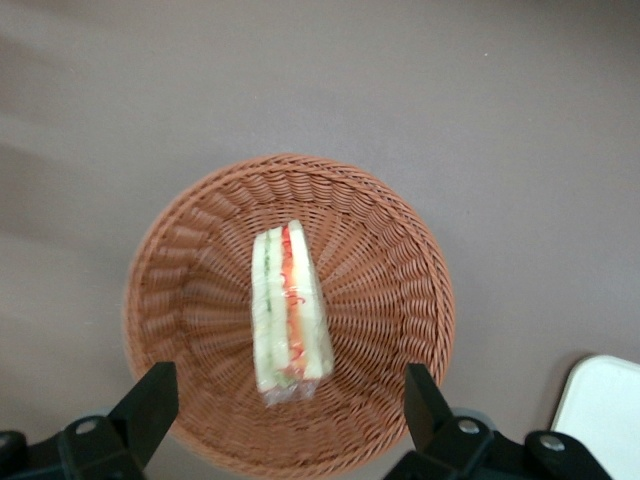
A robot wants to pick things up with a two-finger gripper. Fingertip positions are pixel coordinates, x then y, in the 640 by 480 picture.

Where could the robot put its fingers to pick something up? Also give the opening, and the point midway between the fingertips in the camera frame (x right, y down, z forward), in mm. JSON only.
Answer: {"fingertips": [[238, 330], [337, 314]], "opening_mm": 78, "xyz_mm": [-27, 60, 299]}

